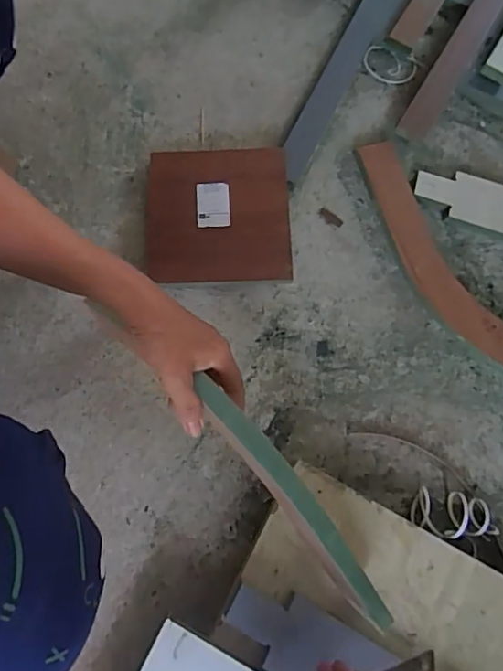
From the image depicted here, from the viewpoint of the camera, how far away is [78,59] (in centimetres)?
67.1

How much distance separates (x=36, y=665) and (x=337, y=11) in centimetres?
82.3

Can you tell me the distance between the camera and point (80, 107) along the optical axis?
26.32 inches

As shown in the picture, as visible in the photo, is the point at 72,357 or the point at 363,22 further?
the point at 363,22

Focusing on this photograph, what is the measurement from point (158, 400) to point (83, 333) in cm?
12.0

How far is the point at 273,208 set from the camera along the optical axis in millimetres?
635

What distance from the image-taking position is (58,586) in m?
0.235

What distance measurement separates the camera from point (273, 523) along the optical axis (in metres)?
0.563

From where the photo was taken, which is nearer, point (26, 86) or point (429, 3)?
point (26, 86)

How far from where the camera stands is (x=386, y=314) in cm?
66.1

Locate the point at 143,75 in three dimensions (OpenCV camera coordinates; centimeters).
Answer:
(-15.1, -36.4, 68.8)

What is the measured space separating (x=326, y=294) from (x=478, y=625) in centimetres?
37.0

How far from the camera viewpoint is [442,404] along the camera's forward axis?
0.646 meters

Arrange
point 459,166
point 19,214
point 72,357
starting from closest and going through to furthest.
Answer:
point 19,214
point 72,357
point 459,166

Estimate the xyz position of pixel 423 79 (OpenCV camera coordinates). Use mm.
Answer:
(242, -362, 724)

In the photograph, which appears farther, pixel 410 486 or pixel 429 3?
pixel 429 3

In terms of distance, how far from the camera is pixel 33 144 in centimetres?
64.3

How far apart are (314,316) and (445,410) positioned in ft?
0.612

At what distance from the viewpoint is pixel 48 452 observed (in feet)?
0.958

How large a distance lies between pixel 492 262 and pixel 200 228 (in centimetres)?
37.4

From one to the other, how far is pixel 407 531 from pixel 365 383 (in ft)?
0.528

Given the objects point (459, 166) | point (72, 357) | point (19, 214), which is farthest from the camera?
point (459, 166)

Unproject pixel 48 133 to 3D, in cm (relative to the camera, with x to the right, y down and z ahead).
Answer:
(-27.1, -26.9, 65.4)
